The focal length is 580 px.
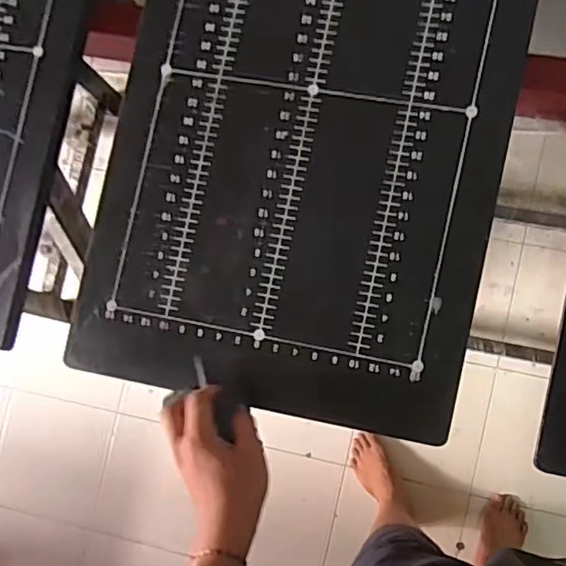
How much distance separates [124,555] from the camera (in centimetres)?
170.1

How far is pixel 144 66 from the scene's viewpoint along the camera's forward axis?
697 millimetres

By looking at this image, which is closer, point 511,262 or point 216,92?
point 216,92

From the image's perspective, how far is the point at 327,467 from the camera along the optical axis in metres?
1.41

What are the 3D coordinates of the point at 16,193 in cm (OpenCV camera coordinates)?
(-26.8, -8.1, 72.0)

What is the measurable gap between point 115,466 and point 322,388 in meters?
1.25

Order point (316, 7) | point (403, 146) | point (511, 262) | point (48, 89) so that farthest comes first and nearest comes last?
1. point (511, 262)
2. point (48, 89)
3. point (316, 7)
4. point (403, 146)

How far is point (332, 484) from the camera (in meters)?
1.39

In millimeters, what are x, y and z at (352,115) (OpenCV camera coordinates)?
(78, -157, 611)

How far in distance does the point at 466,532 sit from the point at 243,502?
97.3 cm

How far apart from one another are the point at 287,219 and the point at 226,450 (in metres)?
0.23

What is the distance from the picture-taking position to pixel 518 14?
588 millimetres

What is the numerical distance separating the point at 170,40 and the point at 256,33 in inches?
3.56

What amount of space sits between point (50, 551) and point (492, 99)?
1677 mm

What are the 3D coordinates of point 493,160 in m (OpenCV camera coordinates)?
(0.209, -0.115, 0.563)

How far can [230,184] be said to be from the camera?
0.64m

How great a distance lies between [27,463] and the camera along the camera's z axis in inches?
68.48

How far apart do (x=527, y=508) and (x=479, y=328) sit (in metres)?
0.45

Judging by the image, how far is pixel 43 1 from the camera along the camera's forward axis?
0.78 m

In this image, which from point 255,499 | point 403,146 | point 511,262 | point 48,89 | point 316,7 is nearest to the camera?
point 255,499

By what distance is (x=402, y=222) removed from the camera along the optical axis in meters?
0.57

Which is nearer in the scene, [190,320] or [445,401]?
[445,401]
